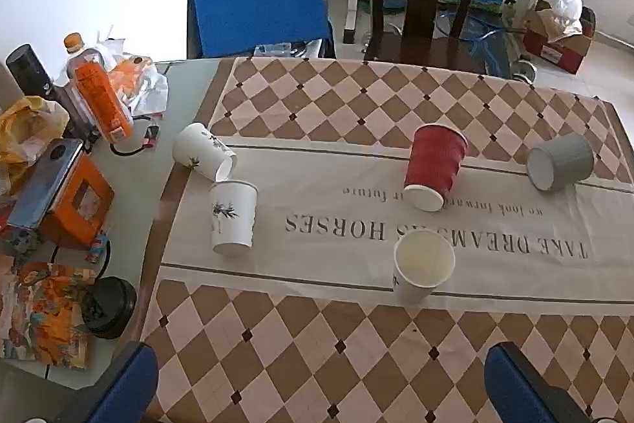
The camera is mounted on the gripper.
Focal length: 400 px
To keep a napkin apart from the grey cup at (559, 169), which side of the photo, right or left, should it be placed on?
left
With 12 o'clock as straight ahead, which is closer to the direction of the orange box at (74, 204) for a viewer in front of the camera looking back at it: 9 o'clock or 3 o'clock?
3 o'clock
To spot the red cup at (434, 173) near the beginning of an edge-to-edge sweep of the photo, should the sweep begin at the right or left edge?
right
If you edit the photo so the plain white cup at (421, 265) and the grey cup at (559, 169) trade places, would the grey cup at (559, 169) then be on the right or left of the plain white cup at (421, 265)?
left
A tool is carried from the plain white cup at (421, 265) straight over to the orange bottle at (98, 88). Does it head left or right in the picture?
left
If a waterline drawn on the image rose steadily from its bottom edge, which of the red cup at (434, 173) or the colourful packet at (32, 314) would it reach first?
the colourful packet
